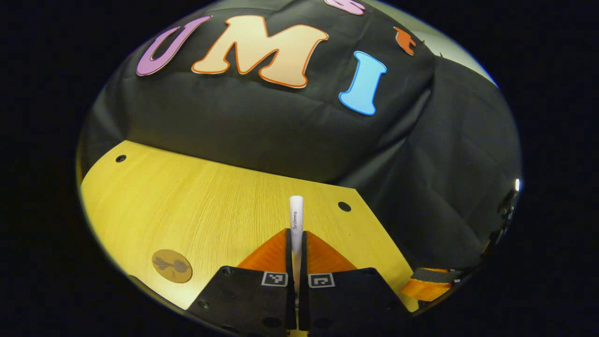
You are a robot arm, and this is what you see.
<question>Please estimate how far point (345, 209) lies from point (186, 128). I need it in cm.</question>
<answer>approx. 65.8 cm</answer>
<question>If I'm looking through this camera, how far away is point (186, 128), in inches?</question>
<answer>approx. 15.3 in</answer>
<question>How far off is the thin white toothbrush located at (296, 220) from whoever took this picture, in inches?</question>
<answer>approx. 5.1 in</answer>
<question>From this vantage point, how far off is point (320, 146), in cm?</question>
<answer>approx. 56.8 cm</answer>
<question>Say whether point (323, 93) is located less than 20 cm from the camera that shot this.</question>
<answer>nope</answer>
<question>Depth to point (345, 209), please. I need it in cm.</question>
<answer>approx. 51.1 cm</answer>
